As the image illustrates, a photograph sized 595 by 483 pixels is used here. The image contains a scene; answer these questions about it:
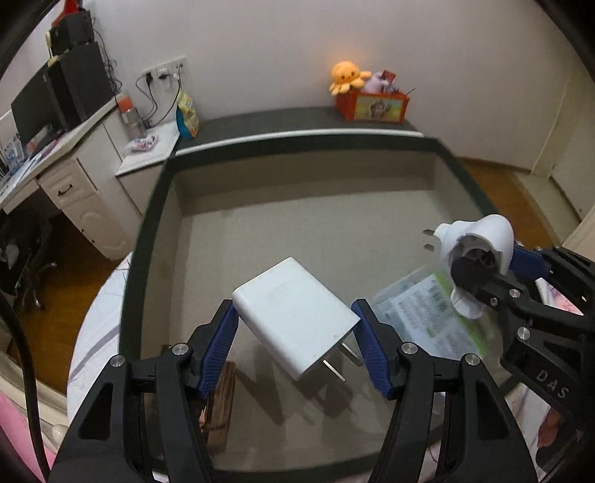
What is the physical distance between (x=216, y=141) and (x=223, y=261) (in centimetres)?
84.4

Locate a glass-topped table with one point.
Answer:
[156, 208]

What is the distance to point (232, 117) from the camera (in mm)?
975

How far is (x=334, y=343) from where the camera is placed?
0.264 feet

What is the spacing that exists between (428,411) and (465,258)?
0.096 meters

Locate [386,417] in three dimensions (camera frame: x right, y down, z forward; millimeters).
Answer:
(58, 106, 102)

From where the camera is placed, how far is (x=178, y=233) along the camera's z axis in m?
0.183

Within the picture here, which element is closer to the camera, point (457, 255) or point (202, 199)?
point (457, 255)

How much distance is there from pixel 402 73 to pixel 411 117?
0.309 meters

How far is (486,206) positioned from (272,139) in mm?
191

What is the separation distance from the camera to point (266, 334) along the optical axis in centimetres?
8.1

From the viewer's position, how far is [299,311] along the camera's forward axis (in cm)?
8.8

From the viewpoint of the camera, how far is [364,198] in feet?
0.672

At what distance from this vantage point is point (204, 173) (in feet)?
0.605

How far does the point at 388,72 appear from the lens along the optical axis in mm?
846

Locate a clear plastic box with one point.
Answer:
[428, 316]

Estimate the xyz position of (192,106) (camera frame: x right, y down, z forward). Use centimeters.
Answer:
(-45.9, -63.8, 84.2)

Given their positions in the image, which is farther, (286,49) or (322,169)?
(286,49)

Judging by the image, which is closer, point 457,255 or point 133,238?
point 457,255

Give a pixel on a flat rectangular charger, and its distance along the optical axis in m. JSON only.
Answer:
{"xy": [296, 316], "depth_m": 0.087}
